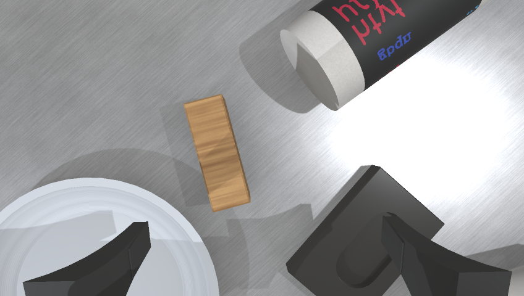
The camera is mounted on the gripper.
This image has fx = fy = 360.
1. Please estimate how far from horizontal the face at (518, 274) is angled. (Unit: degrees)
90
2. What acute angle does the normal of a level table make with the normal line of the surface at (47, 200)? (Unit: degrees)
41
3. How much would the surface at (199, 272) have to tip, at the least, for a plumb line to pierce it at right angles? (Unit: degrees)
36
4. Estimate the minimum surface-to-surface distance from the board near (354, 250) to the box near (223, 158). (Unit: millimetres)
41
